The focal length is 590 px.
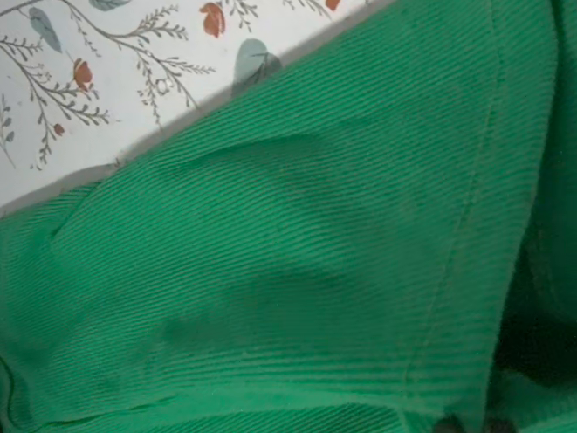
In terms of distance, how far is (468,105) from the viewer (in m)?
0.151

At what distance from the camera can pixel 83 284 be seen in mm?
297

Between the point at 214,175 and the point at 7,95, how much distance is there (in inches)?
5.42

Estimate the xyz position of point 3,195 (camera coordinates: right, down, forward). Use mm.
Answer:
(-128, -14, 339)

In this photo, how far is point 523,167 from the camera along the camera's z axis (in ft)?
0.408

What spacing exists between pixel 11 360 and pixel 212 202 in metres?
0.166

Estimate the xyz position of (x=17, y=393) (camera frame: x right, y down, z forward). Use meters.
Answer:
(-0.118, 0.074, 0.345)

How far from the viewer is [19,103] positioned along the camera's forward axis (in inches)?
12.20

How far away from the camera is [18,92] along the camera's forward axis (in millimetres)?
309

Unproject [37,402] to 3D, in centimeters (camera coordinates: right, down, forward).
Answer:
(-10.4, 7.5, 33.1)

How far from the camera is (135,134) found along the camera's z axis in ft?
0.868

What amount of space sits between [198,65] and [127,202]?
5.9 centimetres

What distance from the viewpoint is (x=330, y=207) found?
19.5cm

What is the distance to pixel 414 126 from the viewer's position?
16.9cm

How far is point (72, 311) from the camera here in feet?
1.010
